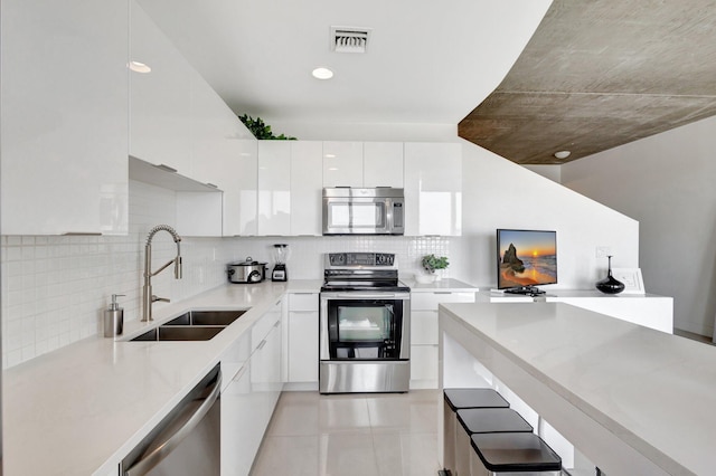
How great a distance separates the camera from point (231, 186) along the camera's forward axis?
9.27 feet

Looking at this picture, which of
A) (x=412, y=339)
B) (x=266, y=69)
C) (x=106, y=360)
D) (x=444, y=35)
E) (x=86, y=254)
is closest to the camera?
(x=106, y=360)

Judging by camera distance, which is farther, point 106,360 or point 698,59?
point 698,59

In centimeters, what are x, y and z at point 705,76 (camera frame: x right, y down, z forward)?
(293, -136, 333)

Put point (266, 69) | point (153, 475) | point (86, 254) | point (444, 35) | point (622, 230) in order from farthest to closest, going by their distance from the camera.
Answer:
point (622, 230)
point (266, 69)
point (444, 35)
point (86, 254)
point (153, 475)

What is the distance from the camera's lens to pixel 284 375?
125 inches

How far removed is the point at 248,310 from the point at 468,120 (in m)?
3.26

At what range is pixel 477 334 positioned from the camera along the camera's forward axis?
1702mm

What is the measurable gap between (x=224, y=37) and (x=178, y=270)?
1.38 metres

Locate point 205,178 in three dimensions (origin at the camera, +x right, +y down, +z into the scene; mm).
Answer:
(-881, -345, 2277)

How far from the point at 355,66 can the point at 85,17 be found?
1712mm

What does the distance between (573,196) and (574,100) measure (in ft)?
3.13

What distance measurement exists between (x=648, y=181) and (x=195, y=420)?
6.18 meters

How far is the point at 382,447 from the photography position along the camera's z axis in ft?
8.07

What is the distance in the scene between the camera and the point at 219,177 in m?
2.55

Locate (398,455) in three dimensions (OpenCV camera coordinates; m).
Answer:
(0.25, 1.31, 2.38)

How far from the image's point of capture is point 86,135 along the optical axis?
1.24 metres

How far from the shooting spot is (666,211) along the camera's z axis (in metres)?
5.09

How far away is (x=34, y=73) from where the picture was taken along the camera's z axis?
41.6 inches

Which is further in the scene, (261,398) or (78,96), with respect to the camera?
(261,398)

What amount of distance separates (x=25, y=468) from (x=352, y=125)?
352 centimetres

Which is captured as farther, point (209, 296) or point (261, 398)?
point (209, 296)

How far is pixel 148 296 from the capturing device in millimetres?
2039
